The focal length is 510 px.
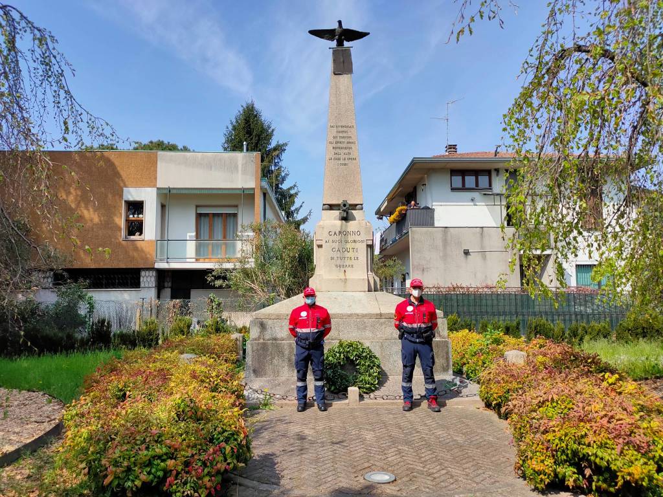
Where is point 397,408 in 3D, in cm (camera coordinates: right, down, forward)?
(101, 244, 777)

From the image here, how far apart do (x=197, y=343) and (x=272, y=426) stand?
5104 millimetres

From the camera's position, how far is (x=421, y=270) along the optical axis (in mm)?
24609

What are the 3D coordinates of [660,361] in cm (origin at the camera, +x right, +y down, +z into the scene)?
(676, 232, 1047)

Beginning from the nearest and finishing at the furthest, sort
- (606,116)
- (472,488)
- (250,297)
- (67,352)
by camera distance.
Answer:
1. (472,488)
2. (606,116)
3. (67,352)
4. (250,297)

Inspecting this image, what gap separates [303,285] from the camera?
21.2 m

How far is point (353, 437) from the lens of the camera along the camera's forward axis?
608 cm

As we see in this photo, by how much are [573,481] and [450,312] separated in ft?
49.6

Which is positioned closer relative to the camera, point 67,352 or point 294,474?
point 294,474

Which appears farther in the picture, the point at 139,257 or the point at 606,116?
the point at 139,257

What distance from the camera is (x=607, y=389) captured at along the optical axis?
5281 mm

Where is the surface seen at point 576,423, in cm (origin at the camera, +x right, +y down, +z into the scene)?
(219, 156, 454)

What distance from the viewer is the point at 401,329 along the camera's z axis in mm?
7836

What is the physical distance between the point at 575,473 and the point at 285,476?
2.60 metres

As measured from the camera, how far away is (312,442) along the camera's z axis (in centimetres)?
591

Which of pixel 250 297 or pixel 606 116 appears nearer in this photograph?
pixel 606 116

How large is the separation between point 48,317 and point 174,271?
9017mm

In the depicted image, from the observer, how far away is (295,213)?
43.6 m

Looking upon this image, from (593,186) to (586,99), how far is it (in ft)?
7.45

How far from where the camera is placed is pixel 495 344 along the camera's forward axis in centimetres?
1071

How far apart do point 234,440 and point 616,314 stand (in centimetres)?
1823

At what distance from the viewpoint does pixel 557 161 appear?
6098 mm

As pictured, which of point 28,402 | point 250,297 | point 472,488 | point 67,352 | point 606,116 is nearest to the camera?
point 472,488
